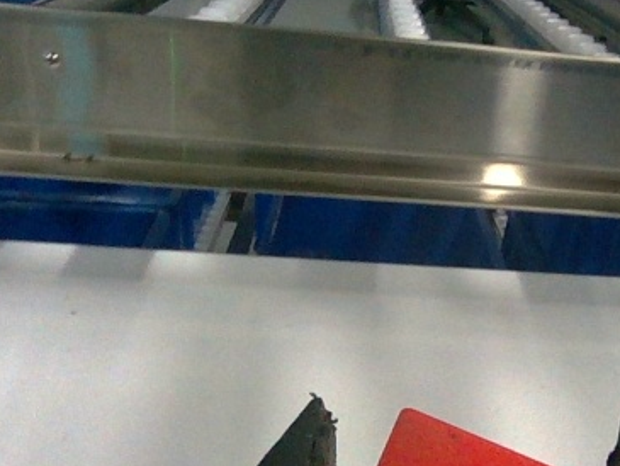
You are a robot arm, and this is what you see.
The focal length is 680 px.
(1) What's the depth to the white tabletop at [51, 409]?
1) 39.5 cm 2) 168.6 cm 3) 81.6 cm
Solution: 1
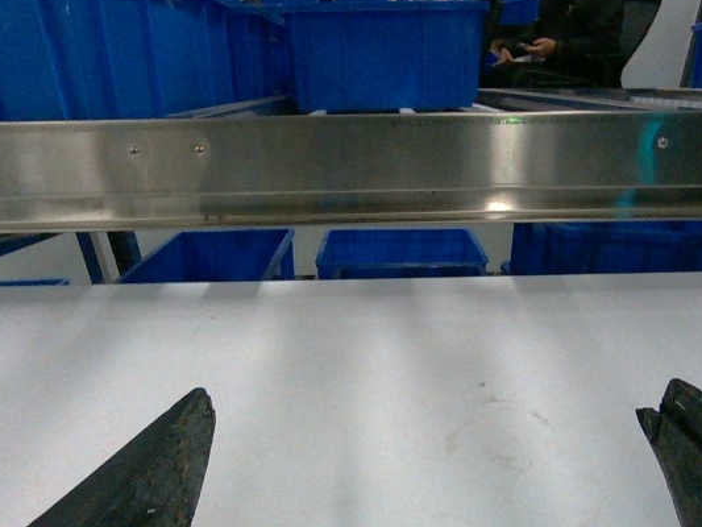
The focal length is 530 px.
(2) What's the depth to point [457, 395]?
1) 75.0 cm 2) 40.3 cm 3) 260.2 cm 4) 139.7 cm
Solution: 2
